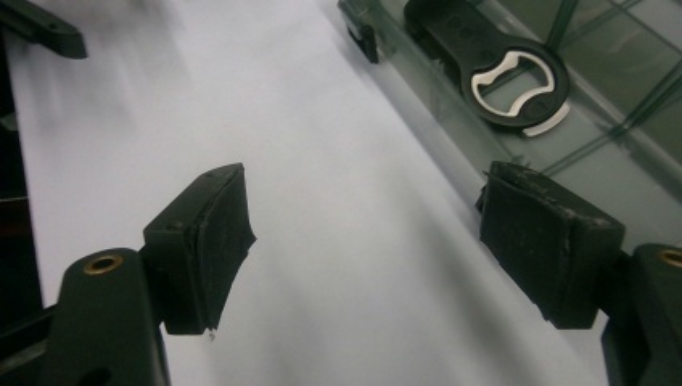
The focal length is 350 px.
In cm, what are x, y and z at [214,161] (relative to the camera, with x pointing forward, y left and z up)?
(19.5, 7.0, 1.7)

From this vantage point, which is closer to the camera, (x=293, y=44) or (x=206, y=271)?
(x=206, y=271)

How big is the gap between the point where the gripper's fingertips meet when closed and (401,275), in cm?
5.0

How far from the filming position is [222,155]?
195 millimetres

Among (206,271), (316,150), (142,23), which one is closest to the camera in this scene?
(206,271)

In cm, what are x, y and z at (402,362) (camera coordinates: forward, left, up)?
(13.9, -2.5, -6.8)

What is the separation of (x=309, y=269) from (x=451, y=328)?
65 mm

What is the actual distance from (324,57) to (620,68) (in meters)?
0.142

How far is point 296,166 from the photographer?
7.08 inches

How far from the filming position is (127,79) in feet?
0.780

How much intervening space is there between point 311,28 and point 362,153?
0.092 m

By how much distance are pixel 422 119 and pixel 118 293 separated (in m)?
0.145

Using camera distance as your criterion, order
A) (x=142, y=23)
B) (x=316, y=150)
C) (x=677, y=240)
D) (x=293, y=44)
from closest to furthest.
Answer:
(x=677, y=240)
(x=316, y=150)
(x=293, y=44)
(x=142, y=23)

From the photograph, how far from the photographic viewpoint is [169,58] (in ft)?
0.767

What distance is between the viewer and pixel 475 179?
0.508ft

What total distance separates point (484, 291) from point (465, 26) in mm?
125

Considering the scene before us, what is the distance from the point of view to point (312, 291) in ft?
0.515

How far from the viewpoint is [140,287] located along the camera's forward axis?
62mm

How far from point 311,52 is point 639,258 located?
18.2 cm

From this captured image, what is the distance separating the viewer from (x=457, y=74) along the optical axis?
16.7 centimetres

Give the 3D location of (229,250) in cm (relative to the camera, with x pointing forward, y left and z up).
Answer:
(8.7, 2.8, -1.4)

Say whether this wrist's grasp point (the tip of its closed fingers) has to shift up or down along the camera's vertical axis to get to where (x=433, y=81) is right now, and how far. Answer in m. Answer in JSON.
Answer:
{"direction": "up", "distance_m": 0.052}

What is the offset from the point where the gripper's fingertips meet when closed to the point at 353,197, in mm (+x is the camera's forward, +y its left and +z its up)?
(54, 3, 4)

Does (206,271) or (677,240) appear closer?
(206,271)

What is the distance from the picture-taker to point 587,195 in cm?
14.2

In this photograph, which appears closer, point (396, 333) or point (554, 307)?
point (554, 307)

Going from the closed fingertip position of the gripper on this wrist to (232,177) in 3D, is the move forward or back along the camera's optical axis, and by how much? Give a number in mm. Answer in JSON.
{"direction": "back", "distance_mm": 22}
